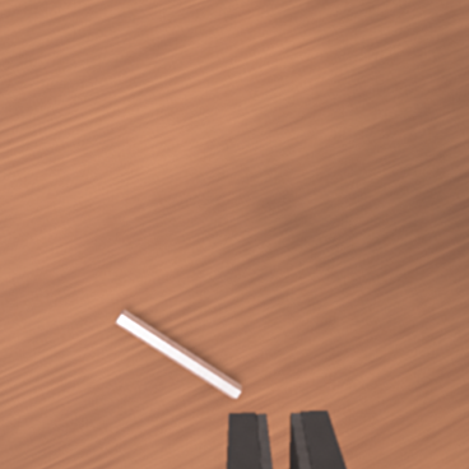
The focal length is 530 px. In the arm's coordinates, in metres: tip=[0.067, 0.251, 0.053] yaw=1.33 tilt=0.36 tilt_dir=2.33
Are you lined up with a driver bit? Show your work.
Driver bit: at (179, 353)
Spot straight below the gripper: (201, 312)
Error right in the picture ≈ -0.010 m
Error up in the picture ≈ -0.014 m
Picture right, in the arm's axes = (cos(yaw), sin(yaw)) = (cos(1.33), sin(1.33)) = (0.238, 0.971)
Picture up, in the arm's axes = (-sin(yaw), cos(yaw)) = (-0.971, 0.238)
Move = error right × picture right + error up × picture up = -0.010 × (0.238, 0.971) + (-0.014) × (-0.971, 0.238) = (0.011, -0.013) m
Target = tip + move = (0.067, 0.251) + (0.011, -0.013) = (0.078, 0.238) m
Length of the move = √(0.011² + (-0.013)²) = 0.017 m
Lined up (within 0.02 m)? 0.017 < 0.02, so yes
